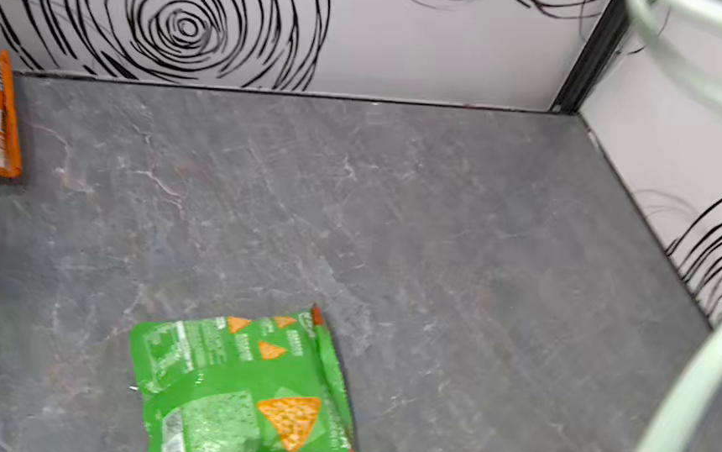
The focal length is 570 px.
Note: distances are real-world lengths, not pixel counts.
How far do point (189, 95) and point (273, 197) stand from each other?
5.67 inches

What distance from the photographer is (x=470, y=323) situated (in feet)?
1.728

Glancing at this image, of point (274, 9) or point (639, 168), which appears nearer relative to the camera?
point (274, 9)

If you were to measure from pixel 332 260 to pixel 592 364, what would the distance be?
0.276 meters

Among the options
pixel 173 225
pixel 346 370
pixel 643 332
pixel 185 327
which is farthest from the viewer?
pixel 643 332

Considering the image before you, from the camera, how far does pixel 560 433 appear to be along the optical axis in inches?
18.57

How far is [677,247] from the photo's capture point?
70.3 cm

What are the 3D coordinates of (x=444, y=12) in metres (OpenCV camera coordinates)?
(0.109, -0.242, 0.727)

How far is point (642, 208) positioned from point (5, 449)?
29.27 inches

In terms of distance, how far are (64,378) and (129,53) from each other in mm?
372

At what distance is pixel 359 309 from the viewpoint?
508 mm

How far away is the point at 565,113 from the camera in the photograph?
2.839 feet

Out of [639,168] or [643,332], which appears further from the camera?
[639,168]

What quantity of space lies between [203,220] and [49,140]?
143mm

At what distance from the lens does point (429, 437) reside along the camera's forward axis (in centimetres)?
44.3

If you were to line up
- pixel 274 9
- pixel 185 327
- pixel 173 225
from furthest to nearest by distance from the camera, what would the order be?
1. pixel 274 9
2. pixel 173 225
3. pixel 185 327

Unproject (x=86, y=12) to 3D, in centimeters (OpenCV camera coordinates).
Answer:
(-26.2, -19.0, 63.4)

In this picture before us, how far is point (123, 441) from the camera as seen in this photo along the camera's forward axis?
1.292 feet

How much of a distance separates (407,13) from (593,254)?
0.352 m

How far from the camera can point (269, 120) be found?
633mm

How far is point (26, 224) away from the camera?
0.486 meters

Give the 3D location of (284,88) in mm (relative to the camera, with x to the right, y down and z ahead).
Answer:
(-88, -153, 749)

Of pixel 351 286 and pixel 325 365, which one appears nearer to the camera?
pixel 325 365
